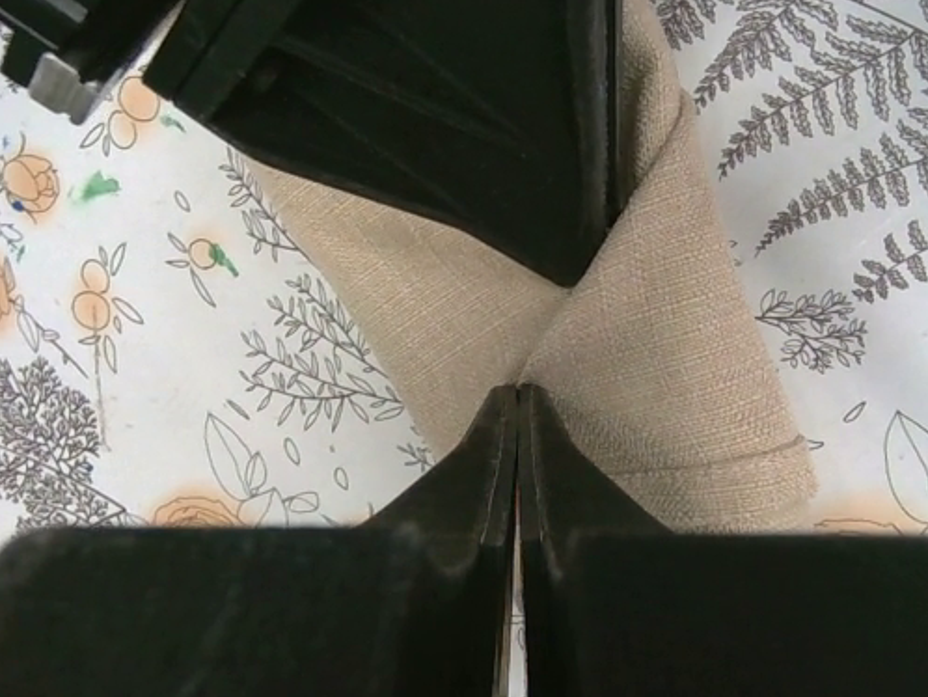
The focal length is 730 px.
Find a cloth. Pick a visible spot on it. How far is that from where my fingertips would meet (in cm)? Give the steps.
Where the fingertips would meet: at (519, 404), depth: about 14.9 cm
Cloth: at (647, 353), depth: about 14.1 cm
Forward = object depth - fingertip depth = 14.1 - 14.9 = -0.8 cm
Right of the fingertips: about 2.5 cm
Down from the fingertips: about -1.1 cm
Total distance = sqrt(forward^2 + right^2 + down^2) = sqrt((-0.8)^2 + 2.5^2 + (-1.1)^2) = 2.8 cm
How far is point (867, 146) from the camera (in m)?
0.148
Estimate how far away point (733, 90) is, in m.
0.152
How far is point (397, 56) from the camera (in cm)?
10.5
